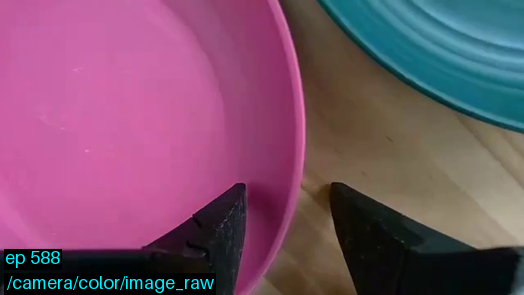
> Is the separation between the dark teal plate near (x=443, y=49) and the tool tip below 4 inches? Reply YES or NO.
YES
